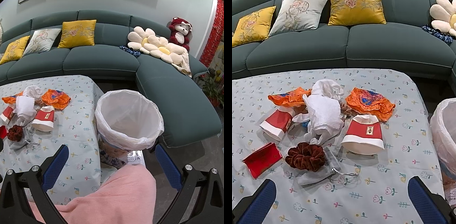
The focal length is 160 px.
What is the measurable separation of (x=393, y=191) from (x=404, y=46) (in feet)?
2.737

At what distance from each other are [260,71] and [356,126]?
0.926m

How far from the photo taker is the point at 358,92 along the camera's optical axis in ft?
1.516

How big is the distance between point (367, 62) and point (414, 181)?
88.8 centimetres

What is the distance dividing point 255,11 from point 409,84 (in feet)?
5.104

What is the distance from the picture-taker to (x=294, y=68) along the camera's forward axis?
972mm

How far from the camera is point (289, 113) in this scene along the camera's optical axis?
0.398 metres

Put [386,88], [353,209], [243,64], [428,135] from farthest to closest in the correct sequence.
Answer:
[243,64], [386,88], [428,135], [353,209]

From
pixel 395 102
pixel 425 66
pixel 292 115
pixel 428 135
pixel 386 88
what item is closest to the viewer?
pixel 428 135

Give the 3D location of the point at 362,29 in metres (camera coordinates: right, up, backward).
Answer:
(0.129, 0.577, -1.018)

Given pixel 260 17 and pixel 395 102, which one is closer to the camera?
pixel 395 102

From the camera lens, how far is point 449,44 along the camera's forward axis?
0.914 m

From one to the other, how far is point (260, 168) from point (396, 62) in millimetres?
868

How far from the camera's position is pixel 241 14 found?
1218 mm

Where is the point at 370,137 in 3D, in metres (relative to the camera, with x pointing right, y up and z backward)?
(0.055, -0.053, -0.334)

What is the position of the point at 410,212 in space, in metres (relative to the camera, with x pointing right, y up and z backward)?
(0.129, -0.186, -0.247)

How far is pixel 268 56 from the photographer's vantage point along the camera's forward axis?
0.948 m

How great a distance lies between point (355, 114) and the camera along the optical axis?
42.8 cm

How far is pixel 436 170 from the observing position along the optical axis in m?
0.298

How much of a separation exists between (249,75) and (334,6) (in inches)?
32.72

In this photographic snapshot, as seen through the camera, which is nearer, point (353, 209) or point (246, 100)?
point (353, 209)

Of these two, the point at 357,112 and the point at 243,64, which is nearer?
the point at 357,112

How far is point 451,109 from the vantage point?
0.416 meters
